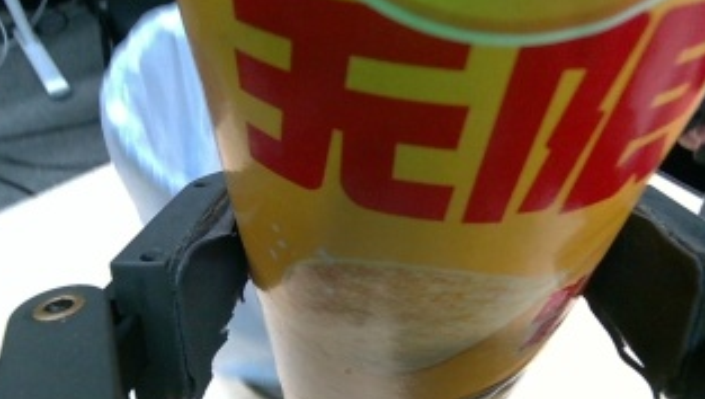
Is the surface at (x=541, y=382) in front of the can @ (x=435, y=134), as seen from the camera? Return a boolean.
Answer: False
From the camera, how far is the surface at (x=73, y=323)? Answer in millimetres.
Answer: 63mm.
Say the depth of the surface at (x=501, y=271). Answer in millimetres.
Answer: 60mm.
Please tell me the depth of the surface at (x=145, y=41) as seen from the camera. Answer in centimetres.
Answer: 28.6cm.
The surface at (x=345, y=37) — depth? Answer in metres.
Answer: 0.040m.
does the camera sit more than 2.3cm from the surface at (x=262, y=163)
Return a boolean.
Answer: True
